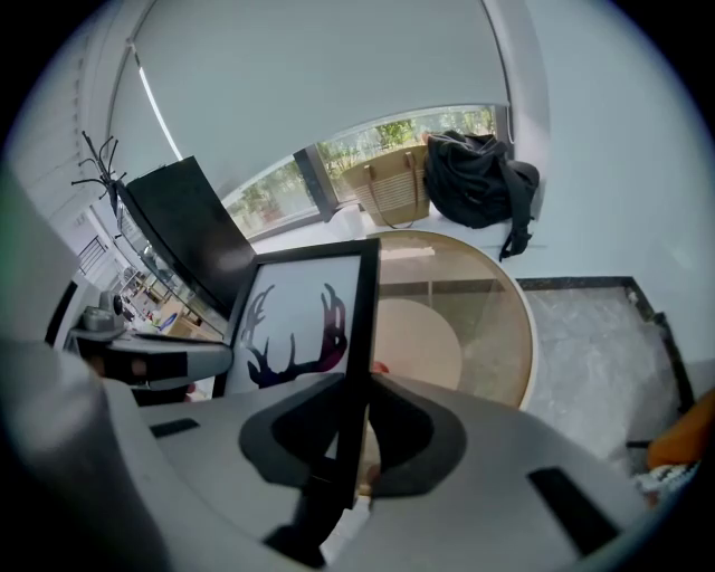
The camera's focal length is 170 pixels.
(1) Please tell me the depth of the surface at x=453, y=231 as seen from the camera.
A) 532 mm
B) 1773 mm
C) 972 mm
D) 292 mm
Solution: A
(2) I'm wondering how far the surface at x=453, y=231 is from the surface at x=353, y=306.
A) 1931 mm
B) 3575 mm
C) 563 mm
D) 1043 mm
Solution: C
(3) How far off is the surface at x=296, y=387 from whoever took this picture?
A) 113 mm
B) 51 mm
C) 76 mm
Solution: C
